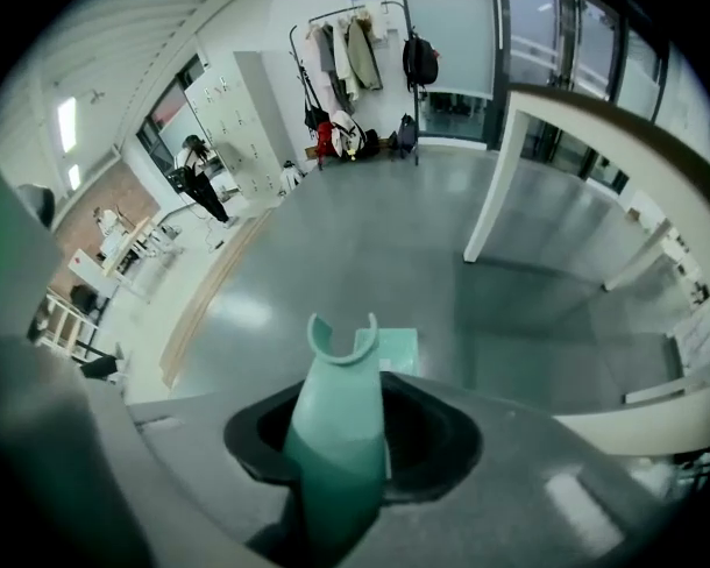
Prompt: Taking pixel x=261, y=258 as the reference, how far behind it is pixel x=477, y=137 in depth?
Response: 45 centimeters

Prompt: Taking pixel x=332, y=255 as the reference, how far behind it is pixel x=260, y=141 in depth?
Response: 56 centimeters

Prompt: Taking pixel x=407, y=285 as the reference, how far behind it is pixel x=236, y=211 in depth?
Response: 144 centimeters

Prompt: Checking: how far is pixel x=381, y=175 from my camera right now?
Response: 140 centimeters

